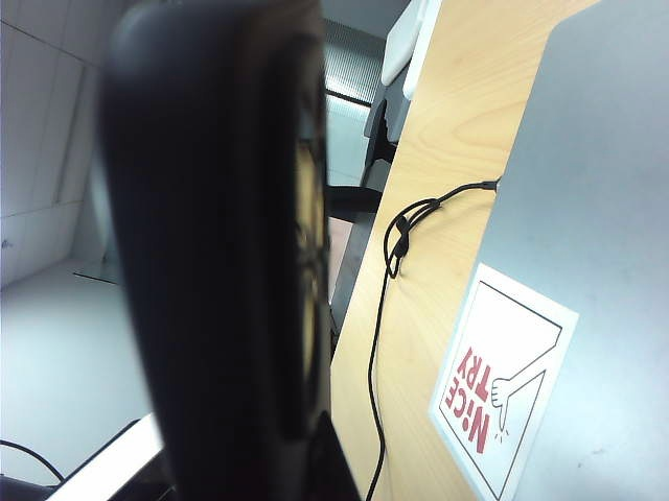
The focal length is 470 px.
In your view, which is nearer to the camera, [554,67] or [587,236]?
[587,236]

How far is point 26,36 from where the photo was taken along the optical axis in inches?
131.80

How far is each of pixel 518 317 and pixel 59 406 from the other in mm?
3477

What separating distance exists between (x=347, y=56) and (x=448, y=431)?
4.696 meters

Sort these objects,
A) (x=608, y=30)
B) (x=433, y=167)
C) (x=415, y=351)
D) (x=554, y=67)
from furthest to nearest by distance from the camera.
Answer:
(x=433, y=167)
(x=415, y=351)
(x=554, y=67)
(x=608, y=30)

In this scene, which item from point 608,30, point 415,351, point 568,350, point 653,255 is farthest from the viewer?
point 415,351

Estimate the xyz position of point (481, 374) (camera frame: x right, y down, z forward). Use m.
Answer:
(0.068, 0.061, 0.231)

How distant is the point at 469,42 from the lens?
1.474ft

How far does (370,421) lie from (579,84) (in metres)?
0.342

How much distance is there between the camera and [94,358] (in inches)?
136.95

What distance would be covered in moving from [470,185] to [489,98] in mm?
88

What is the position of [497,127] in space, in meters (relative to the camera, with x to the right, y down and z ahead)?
(0.112, -0.087, 0.340)

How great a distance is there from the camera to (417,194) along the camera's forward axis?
19.11 inches

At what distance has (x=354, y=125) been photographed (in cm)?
488.5

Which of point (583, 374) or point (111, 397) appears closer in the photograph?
point (583, 374)

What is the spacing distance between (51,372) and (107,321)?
2.383 ft

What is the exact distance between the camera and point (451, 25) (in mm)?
530

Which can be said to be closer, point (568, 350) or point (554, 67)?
point (568, 350)

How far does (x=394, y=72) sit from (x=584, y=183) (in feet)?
10.804

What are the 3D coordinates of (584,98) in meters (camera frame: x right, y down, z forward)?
(0.106, -0.065, 0.206)

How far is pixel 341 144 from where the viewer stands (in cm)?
499.8

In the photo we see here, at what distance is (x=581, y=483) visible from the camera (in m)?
0.154

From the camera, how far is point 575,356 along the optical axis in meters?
0.172
